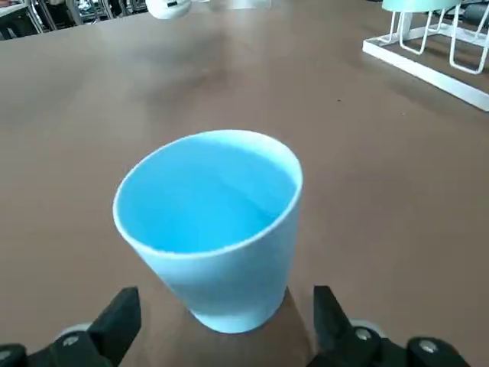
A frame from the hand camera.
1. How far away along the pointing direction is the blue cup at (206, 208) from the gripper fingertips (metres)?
0.010
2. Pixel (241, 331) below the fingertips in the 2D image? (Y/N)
Y
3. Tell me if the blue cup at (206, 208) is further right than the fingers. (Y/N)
N
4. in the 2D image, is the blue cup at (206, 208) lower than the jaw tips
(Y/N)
N
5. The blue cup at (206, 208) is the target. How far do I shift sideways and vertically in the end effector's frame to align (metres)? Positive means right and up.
(-0.013, 0.041)
